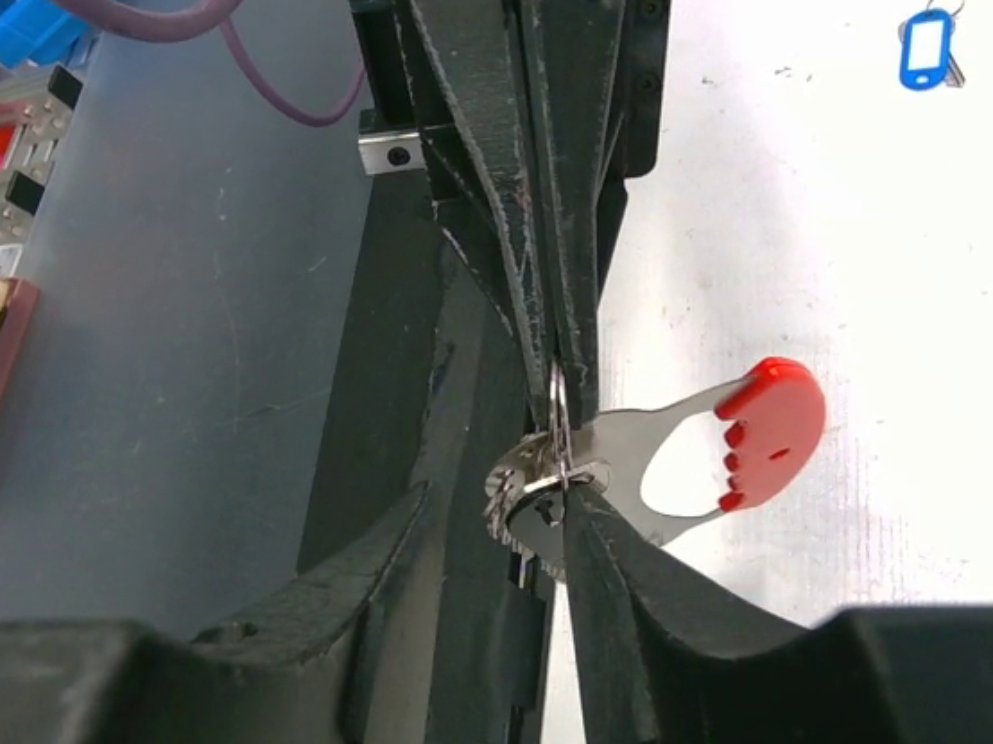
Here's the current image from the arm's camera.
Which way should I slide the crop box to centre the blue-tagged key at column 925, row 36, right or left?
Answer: right
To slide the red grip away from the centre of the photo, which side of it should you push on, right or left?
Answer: left
